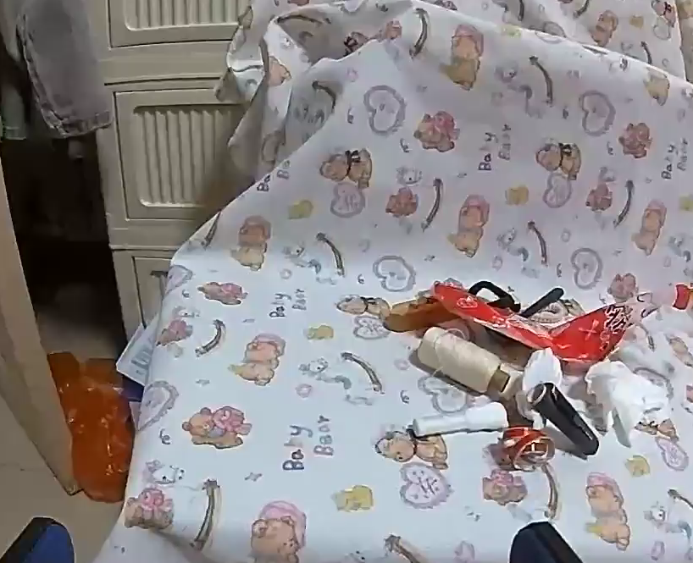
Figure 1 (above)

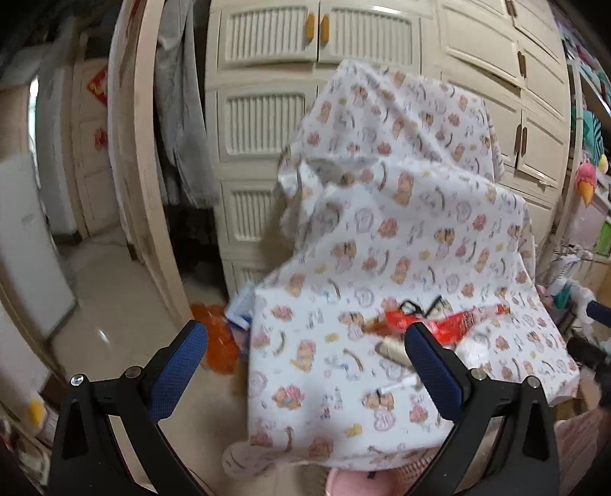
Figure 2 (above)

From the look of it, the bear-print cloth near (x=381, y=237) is 0.32 m from the camera.
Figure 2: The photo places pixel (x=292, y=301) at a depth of 0.35 m.
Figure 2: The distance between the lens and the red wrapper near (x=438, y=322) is 0.30 m.
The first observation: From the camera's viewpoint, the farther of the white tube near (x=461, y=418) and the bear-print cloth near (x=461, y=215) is the bear-print cloth.
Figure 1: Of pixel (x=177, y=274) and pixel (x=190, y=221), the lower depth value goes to pixel (x=177, y=274).
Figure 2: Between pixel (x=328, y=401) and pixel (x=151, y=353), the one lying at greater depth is pixel (x=151, y=353).
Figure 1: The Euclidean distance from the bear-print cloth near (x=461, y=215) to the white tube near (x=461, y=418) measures 0.19 m.
